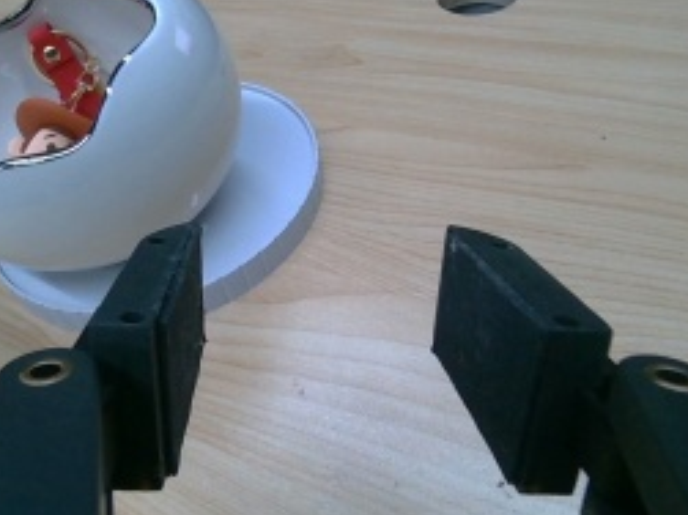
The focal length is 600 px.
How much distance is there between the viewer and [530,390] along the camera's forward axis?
80 millimetres

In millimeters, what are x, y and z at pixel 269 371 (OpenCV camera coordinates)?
(-28, 43, 223)

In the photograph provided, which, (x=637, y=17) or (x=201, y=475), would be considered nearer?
(x=201, y=475)

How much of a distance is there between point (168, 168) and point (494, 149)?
16.2 cm

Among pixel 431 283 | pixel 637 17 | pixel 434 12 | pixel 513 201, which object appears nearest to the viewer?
pixel 431 283

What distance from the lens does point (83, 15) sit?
26.3 centimetres

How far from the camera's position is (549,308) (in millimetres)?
81

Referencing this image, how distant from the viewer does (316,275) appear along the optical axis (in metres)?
0.25

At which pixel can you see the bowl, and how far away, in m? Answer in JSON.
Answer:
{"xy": [146, 130], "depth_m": 0.188}

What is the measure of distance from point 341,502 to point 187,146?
129mm

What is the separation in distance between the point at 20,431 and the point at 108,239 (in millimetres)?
160

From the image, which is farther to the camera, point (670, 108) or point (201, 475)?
point (670, 108)

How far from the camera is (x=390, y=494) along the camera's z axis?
0.625 ft

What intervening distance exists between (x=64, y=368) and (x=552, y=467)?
0.06 m

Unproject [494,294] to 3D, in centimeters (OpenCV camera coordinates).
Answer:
(2.1, 0.5, 8.8)

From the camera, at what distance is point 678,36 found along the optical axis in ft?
1.11

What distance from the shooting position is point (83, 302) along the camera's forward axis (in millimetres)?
236

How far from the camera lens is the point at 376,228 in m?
0.27
